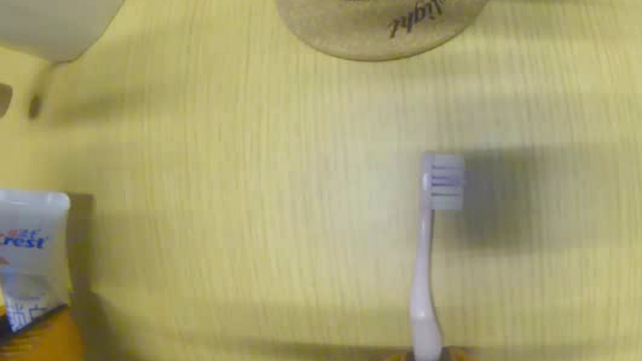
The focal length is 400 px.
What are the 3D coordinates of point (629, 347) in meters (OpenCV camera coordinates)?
(0.126, 0.079, 0.115)

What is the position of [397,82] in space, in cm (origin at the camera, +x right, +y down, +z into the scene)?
(2.9, -4.4, 15.2)

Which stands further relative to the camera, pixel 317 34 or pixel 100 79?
pixel 100 79

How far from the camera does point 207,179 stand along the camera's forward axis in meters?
0.173

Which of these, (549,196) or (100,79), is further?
(100,79)

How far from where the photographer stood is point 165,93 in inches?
7.22

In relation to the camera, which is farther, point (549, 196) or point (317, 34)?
point (317, 34)

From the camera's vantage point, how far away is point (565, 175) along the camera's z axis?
0.426 feet

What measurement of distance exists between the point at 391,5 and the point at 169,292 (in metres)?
0.178

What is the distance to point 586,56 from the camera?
0.128m

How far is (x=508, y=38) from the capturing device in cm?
13.9

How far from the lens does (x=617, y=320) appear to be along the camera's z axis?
0.388 feet

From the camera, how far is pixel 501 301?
13.5 cm

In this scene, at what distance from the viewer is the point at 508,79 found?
0.455 feet

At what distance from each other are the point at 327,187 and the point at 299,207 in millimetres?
15

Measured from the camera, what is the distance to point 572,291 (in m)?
0.126

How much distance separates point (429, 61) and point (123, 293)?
0.196m

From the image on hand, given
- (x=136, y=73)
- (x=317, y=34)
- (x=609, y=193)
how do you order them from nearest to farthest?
(x=609, y=193), (x=317, y=34), (x=136, y=73)

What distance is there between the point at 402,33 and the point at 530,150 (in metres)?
0.075

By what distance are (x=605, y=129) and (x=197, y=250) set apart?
18.3cm

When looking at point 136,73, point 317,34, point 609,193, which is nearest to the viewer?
point 609,193

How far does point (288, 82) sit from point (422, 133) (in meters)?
0.062

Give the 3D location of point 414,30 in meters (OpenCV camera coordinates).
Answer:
(0.035, -0.071, 0.151)
